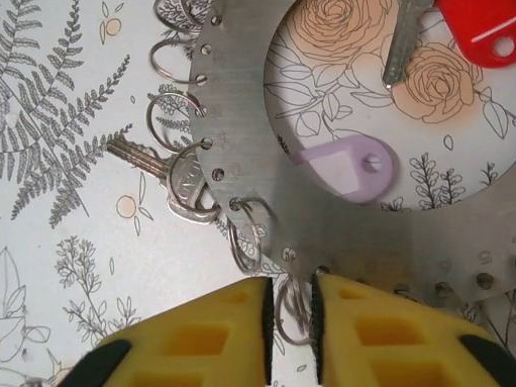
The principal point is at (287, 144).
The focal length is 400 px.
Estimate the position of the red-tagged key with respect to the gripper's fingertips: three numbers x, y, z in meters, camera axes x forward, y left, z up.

(0.027, -0.060, 0.076)

